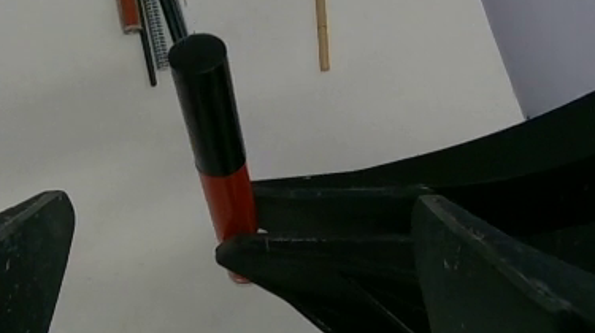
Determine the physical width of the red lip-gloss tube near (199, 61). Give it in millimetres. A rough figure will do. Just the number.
12
